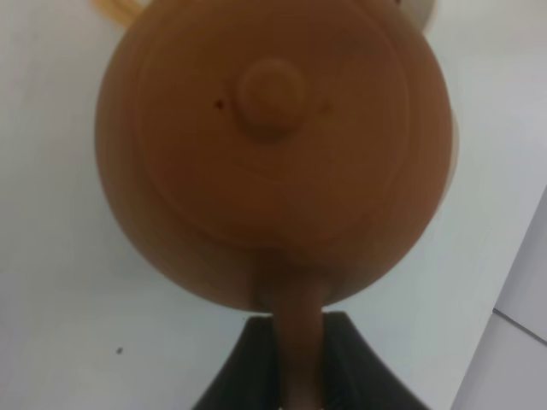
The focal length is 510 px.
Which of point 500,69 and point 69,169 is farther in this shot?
point 500,69

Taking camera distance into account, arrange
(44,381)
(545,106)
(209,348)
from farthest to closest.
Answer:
1. (545,106)
2. (209,348)
3. (44,381)

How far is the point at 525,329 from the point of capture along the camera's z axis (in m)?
0.455

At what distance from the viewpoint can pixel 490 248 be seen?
42.1 centimetres

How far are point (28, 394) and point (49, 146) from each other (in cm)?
11.5

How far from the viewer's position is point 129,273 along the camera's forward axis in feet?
0.769

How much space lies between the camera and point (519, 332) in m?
0.459

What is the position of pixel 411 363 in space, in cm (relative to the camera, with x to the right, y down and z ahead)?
(11.4, 12.6, 42.2)

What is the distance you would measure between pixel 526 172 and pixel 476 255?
0.244 ft

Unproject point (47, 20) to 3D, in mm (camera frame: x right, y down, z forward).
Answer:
(-75, -63, 174)

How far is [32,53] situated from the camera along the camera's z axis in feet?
0.577

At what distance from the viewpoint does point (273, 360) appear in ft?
0.322

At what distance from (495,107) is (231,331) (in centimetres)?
22.3

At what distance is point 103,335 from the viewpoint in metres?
0.240

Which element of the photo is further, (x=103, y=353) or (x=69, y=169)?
(x=103, y=353)

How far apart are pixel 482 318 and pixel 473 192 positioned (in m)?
0.155

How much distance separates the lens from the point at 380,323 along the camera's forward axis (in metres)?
0.370

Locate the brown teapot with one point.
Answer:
[273,128]
